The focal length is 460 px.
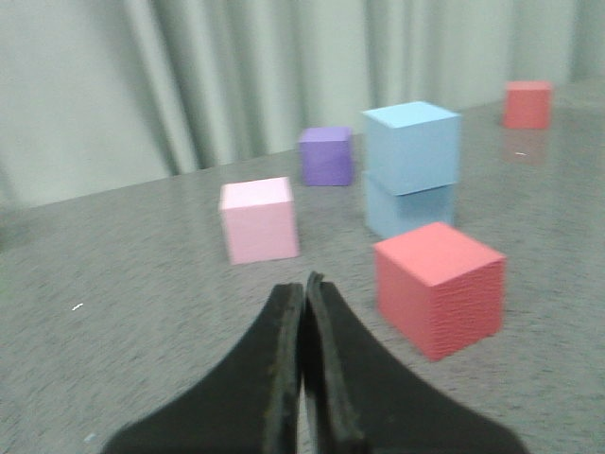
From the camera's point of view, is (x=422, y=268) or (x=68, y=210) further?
(x=68, y=210)

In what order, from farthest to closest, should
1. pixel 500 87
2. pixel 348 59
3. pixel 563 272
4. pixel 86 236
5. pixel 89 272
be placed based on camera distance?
1. pixel 500 87
2. pixel 348 59
3. pixel 86 236
4. pixel 89 272
5. pixel 563 272

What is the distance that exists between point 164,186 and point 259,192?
253mm

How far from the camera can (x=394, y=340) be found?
1.056 feet

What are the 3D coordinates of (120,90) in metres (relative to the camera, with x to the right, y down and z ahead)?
(-0.238, -0.151, 0.608)

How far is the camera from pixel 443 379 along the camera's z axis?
0.290m

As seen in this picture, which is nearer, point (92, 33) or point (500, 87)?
point (92, 33)

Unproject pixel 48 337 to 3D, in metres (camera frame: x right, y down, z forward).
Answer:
(-0.199, 0.103, 0.366)

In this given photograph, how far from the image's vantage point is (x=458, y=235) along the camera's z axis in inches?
12.96

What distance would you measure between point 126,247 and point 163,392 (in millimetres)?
224

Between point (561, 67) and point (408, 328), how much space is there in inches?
33.22

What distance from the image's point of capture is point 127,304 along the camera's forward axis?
0.397m

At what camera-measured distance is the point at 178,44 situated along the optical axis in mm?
651

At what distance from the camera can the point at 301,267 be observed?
16.58 inches

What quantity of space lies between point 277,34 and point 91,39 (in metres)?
0.250

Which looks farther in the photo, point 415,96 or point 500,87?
point 500,87

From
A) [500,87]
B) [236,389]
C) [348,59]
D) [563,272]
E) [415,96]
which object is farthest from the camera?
[500,87]

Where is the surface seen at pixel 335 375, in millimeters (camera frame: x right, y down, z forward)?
(5, 28, 76)

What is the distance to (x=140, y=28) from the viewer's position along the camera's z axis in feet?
1.968

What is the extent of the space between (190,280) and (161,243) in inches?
3.57

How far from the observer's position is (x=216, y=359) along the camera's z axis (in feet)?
1.066

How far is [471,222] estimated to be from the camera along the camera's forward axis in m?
0.467

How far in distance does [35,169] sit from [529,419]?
61.5cm
